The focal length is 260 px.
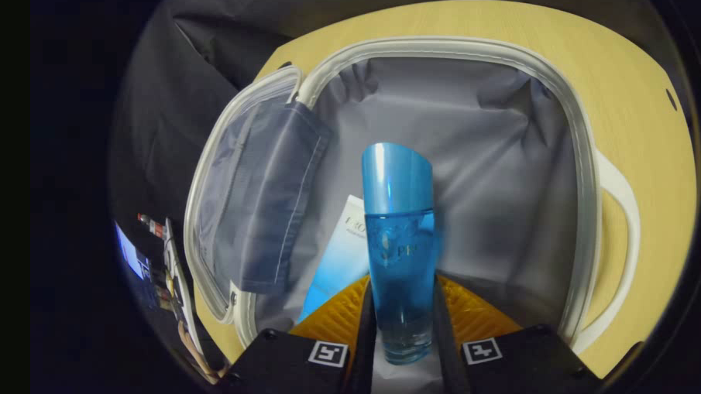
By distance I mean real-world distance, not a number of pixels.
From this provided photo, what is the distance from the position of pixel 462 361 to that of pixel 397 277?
60 mm

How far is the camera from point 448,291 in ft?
0.384

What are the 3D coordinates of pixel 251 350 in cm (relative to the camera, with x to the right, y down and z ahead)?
(-4.0, 6.3, 7.1)

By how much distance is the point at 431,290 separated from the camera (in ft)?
0.401

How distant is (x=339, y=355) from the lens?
7.1cm

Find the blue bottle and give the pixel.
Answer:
[399,255]

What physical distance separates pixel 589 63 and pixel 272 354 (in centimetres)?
39.4

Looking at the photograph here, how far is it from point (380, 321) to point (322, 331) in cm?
4.1

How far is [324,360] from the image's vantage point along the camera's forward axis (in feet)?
0.224

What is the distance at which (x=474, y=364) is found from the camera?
56 mm

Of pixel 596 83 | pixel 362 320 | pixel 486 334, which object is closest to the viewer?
pixel 486 334

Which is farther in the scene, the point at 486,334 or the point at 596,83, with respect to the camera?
the point at 596,83

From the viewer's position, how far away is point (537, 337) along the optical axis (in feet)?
0.192

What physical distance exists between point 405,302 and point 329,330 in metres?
0.044

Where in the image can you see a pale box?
(340, 255)

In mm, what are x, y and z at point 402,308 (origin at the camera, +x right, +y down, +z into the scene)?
(24, 65, 117)

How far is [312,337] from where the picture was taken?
3.53 inches

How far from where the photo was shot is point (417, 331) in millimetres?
118
